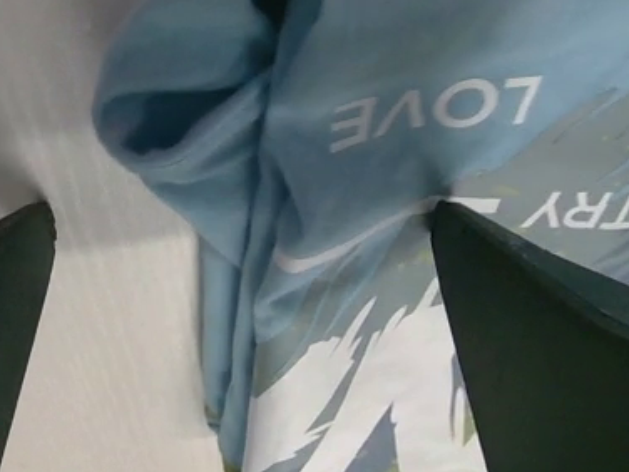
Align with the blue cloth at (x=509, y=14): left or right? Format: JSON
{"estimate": "right"}

